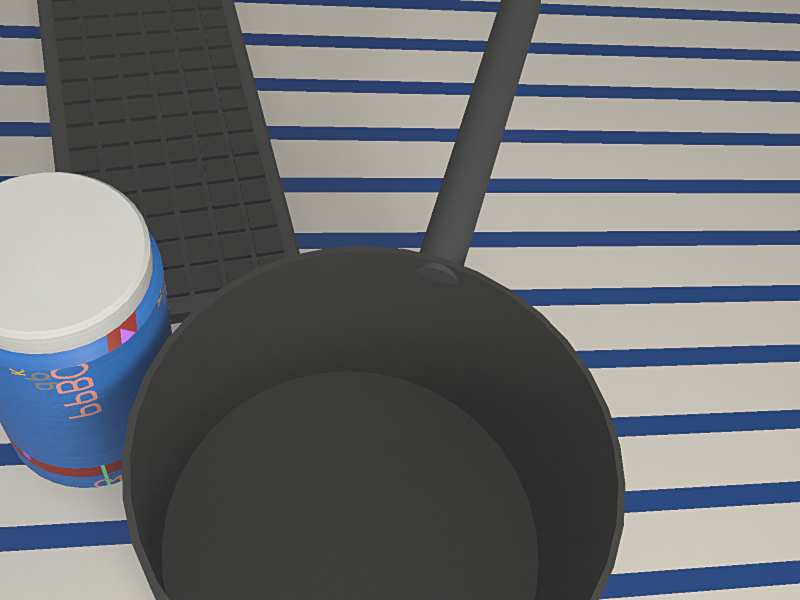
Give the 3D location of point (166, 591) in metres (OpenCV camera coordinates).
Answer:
(-0.110, 0.137, 0.430)

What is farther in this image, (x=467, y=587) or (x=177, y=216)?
(x=177, y=216)

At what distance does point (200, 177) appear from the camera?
1.796 feet

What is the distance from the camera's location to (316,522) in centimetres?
45.8

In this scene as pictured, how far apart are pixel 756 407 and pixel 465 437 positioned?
0.178 metres

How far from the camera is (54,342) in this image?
13.29 inches

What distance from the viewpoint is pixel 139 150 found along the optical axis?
552mm

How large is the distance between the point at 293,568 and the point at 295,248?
184mm

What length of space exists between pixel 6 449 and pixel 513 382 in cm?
25.7

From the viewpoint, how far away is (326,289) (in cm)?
43.5

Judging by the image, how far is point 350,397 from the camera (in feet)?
1.632

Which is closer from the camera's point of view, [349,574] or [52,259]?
[52,259]

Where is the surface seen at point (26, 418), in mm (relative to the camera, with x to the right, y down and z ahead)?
(-158, 50, 385)

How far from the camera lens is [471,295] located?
1.401ft

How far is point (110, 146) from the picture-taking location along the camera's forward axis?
554 millimetres

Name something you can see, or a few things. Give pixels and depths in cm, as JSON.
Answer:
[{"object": "keyboard", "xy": [169, 132], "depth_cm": 56.3}]

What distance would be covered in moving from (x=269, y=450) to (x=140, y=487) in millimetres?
109

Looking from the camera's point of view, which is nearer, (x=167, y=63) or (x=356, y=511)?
(x=356, y=511)
